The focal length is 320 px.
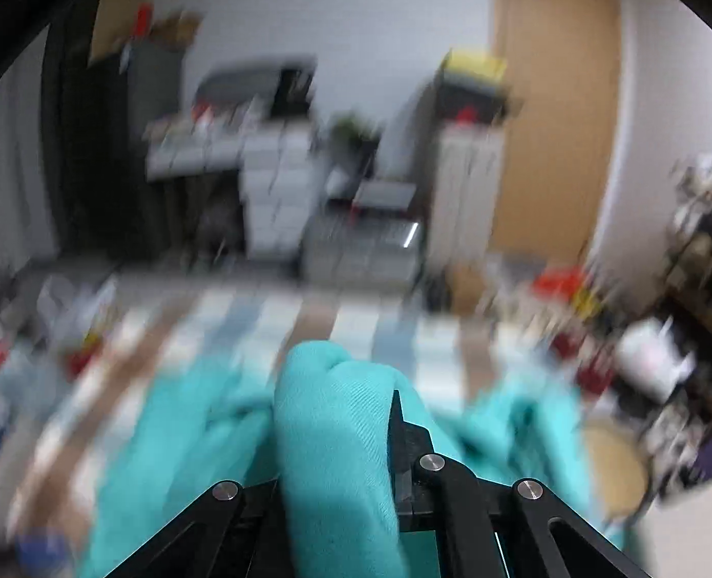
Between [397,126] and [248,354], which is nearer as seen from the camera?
[248,354]

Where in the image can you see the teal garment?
(337, 423)

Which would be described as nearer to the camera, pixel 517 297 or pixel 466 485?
pixel 466 485

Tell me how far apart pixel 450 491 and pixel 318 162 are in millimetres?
1452

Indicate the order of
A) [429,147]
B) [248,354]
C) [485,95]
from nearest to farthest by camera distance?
1. [248,354]
2. [485,95]
3. [429,147]

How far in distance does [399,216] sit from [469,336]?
75.6 cm

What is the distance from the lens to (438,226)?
1283mm

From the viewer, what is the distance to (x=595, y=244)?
1670 mm

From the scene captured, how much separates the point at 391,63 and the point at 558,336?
1517mm

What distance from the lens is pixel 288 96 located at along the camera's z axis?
1.15m

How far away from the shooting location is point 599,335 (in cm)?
103.1

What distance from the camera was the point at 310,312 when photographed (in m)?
0.47

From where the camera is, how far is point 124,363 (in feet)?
1.09

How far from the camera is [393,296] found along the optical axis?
3.985 feet

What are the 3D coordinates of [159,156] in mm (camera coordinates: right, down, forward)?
(-957, -662, 1219)

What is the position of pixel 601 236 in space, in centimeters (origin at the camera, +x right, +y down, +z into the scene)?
(162.1, -39.7, 162.5)

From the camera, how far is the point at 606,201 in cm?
153.5

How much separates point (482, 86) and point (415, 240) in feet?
2.54
